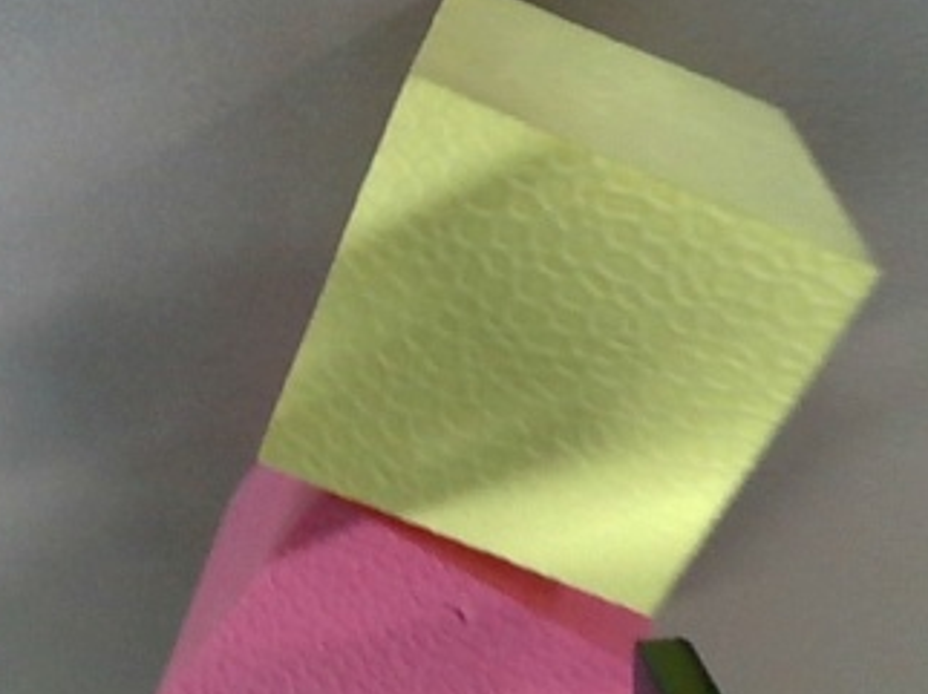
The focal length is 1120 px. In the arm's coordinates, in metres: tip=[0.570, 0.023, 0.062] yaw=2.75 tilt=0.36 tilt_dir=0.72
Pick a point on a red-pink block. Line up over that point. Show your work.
Red-pink block: at (390, 681)
Going straight down, the gripper lands at: (320, 618)
Offset right in the image ≈ 0.011 m
Offset up in the image ≈ -0.011 m
Image right, in the arm's axes = (cos(yaw), sin(yaw)) = (cos(2.75), sin(2.75)) = (-0.924, 0.382)
Image up, in the arm's axes = (-sin(yaw), cos(yaw)) = (-0.382, -0.924)
Move = offset right × image right + offset up × image up = 0.011 × (-0.924, 0.382) + (-0.011) × (-0.382, -0.924) = (-0.006, 0.014) m
New position = tip + move = (0.570, 0.023) + (-0.006, 0.014) = (0.564, 0.037) m
Length of the move = √((-0.006)² + 0.014²) = 0.015 m
Lined up before the move (within 0.02 m)? 0.015 < 0.02, so yes
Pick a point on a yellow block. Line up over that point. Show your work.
Yellow block: at (574, 298)
Going straight down, the gripper lands at: (320, 618)
Offset right in the image ≈ 0.035 m
Offset up in the image ≈ 0.060 m
Image right, in the arm's axes = (cos(yaw), sin(yaw)) = (cos(2.75), sin(2.75)) = (-0.924, 0.382)
Image up, in the arm's axes = (-sin(yaw), cos(yaw)) = (-0.382, -0.924)
Move = offset right × image right + offset up × image up = 0.035 × (-0.924, 0.382) + 0.060 × (-0.382, -0.924) = (-0.055, -0.042) m
New position = tip + move = (0.570, 0.023) + (-0.055, -0.042) = (0.515, -0.019) m
Length of the move = √((-0.055)² + (-0.042)²) = 0.069 m
Lined up before the move (within 0.02 m)? 0.069 ≥ 0.02, so no
